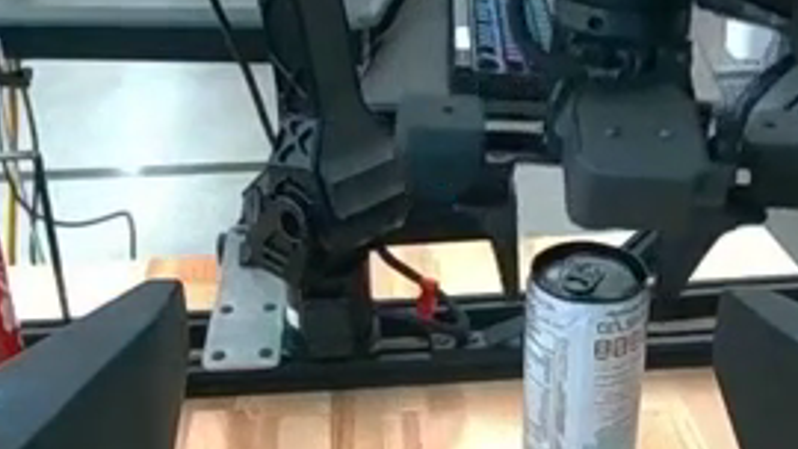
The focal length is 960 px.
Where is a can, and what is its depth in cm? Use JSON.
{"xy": [589, 397], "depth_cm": 44.4}
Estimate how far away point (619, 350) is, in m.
0.435
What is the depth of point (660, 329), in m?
0.637
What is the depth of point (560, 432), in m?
0.459
